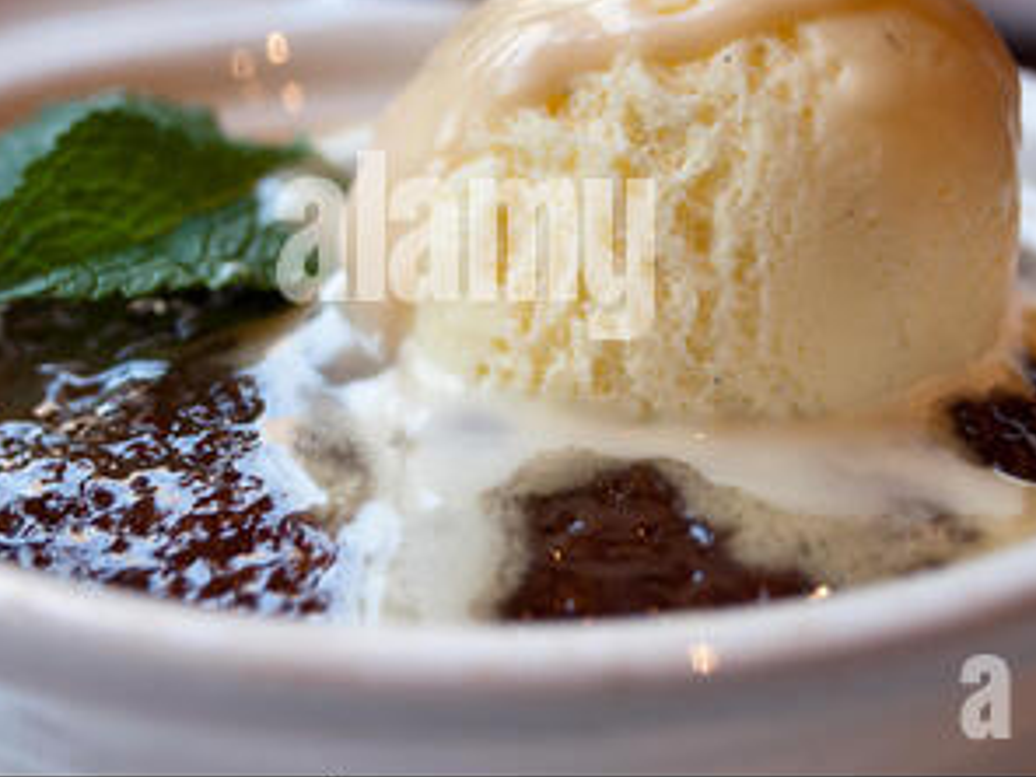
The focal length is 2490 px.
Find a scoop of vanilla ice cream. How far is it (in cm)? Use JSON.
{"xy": [736, 155], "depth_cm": 18.0}
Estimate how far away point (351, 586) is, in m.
0.166
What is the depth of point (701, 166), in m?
0.180
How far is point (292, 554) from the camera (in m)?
0.170
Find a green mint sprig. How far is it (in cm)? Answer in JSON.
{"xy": [75, 218], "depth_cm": 20.1}
